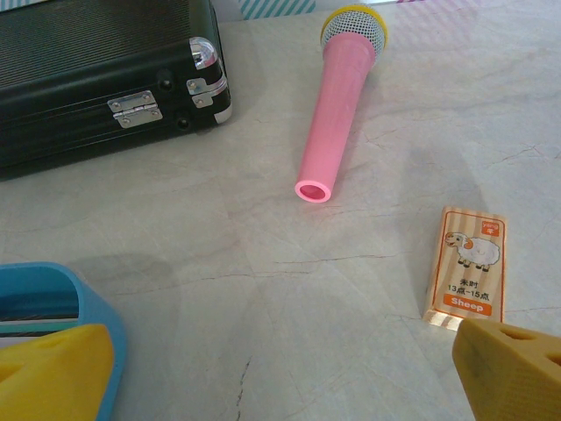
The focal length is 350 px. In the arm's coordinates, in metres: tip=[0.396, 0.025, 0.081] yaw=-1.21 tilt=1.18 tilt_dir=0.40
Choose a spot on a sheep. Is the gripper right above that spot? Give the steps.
Sheep: pixel (482, 252)
Where the gripper would land: (299, 402)
Gap right in the picture: about 0.088 m
Gap up in the picture: about 0.055 m
Picture right, in the arm's axes = (cos(yaw), sin(yaw)) = (cos(-1.21), sin(-1.21)) = (0.353, -0.936)
Picture up, in the arm's axes = (-sin(yaw), cos(yaw)) = (0.936, 0.353)
Move = gap right * picture right + gap up * picture up = 0.088 * (0.353, -0.936) + 0.055 * (0.936, 0.353) = (0.083, -0.063) m
Target = tip + move = (0.396, 0.025) + (0.083, -0.063) = (0.479, -0.038) m
Distance to move = sqrt(0.083^2 + (-0.063)^2) = 0.104 m
Lined up (within 0.02 m)? 0.104 >= 0.02, so no
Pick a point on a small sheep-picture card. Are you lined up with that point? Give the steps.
Small sheep-picture card: pixel (466, 288)
Where the gripper would land: (299, 402)
Gap right in the picture: about 0.075 m
Gap up in the picture: about 0.038 m
Picture right, in the arm's axes = (cos(yaw), sin(yaw)) = (cos(-1.21), sin(-1.21)) = (0.353, -0.936)
Picture up, in the arm's axes = (-sin(yaw), cos(yaw)) = (0.936, 0.353)
Move = gap right * picture right + gap up * picture up = 0.075 * (0.353, -0.936) + 0.038 * (0.936, 0.353) = (0.062, -0.057) m
Target = tip + move = (0.396, 0.025) + (0.062, -0.057) = (0.458, -0.032) m
Distance to move = sqrt(0.062^2 + (-0.057)^2) = 0.084 m
Lined up (within 0.02 m)? 0.084 >= 0.02, so no
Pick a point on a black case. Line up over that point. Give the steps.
Black case: pixel (117, 74)
Where the gripper would land: (299, 402)
Gap right in the picture: about -0.108 m
Gap up in the picture: about 0.183 m
Picture right, in the arm's axes = (cos(yaw), sin(yaw)) = (cos(-1.21), sin(-1.21)) = (0.353, -0.936)
Picture up, in the arm's axes = (-sin(yaw), cos(yaw)) = (0.936, 0.353)
Move = gap right * picture right + gap up * picture up = -0.108 * (0.353, -0.936) + 0.183 * (0.936, 0.353) = (0.133, 0.166) m
Target = tip + move = (0.396, 0.025) + (0.133, 0.166) = (0.529, 0.191) m
Distance to move = sqrt(0.133^2 + 0.166^2) = 0.213 m
Lined up to begin with (within 0.02 m)? 0.213 >= 0.02, so no
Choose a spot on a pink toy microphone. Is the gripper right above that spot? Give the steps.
Pink toy microphone: pixel (355, 31)
Where the gripper would land: (299, 402)
Gap right in the picture: about 0.055 m
Gap up in the picture: about 0.231 m
Picture right, in the arm's axes = (cos(yaw), sin(yaw)) = (cos(-1.21), sin(-1.21)) = (0.353, -0.936)
Picture up, in the arm's axes = (-sin(yaw), cos(yaw)) = (0.936, 0.353)
Move = gap right * picture right + gap up * picture up = 0.055 * (0.353, -0.936) + 0.231 * (0.936, 0.353) = (0.236, 0.030) m
Target = tip + move = (0.396, 0.025) + (0.236, 0.030) = (0.632, 0.055) m
Distance to move = sqrt(0.236^2 + 0.030^2) = 0.238 m
Lined up (within 0.02 m)? 0.238 >= 0.02, so no
